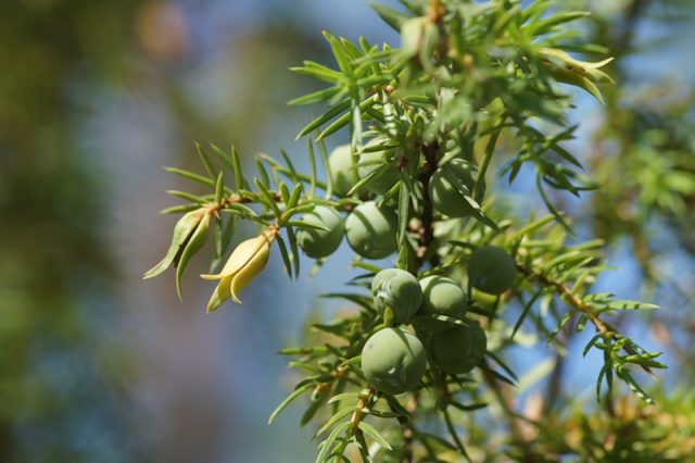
[request] I want to know how far the small bud at (x=241, y=268) is from the camera. [inches] Roughly is fine.
[reply] The distance from the camera to the small bud at (x=241, y=268) is 5 in.
